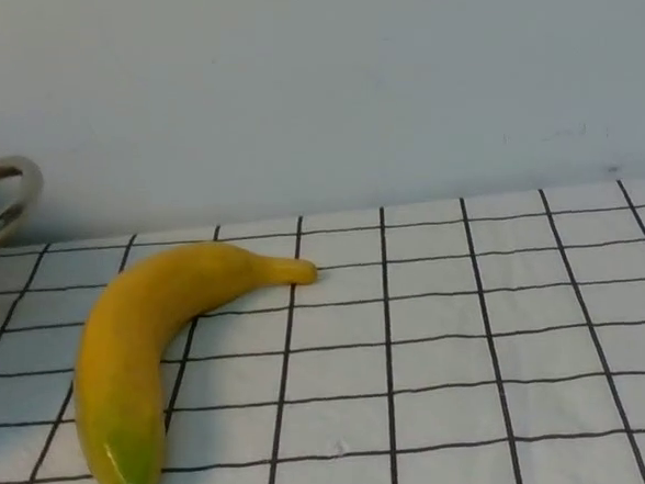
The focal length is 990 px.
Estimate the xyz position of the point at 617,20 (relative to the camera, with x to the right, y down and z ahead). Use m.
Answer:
(0.164, -0.124, 0.555)

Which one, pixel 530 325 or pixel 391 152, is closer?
pixel 530 325

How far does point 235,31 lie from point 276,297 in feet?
0.49

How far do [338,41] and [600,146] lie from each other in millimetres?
169

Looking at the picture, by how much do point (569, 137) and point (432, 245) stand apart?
0.11 meters

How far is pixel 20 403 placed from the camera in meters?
0.46

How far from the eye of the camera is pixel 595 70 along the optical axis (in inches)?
22.40

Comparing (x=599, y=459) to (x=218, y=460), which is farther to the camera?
(x=218, y=460)

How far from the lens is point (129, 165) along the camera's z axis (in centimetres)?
59.8

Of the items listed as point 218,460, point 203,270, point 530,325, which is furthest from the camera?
point 203,270

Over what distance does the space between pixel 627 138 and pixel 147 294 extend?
0.30 metres

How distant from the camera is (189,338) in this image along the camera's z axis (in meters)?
0.50

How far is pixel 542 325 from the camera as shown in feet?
1.53

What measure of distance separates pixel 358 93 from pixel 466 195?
3.61 inches

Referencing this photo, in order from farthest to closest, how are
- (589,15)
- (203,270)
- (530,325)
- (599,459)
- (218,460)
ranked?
(589,15), (203,270), (530,325), (218,460), (599,459)

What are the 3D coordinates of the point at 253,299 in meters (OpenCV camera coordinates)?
(-0.036, 0.030, 0.523)

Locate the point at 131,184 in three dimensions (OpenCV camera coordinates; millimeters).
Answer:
(-112, -33, 603)

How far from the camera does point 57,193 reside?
0.61 metres

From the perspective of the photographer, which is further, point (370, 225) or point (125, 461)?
point (370, 225)

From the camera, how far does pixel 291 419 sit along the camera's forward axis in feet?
1.39

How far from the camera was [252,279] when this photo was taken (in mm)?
526

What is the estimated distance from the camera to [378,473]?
1.264 ft

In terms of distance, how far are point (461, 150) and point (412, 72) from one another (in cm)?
5.7
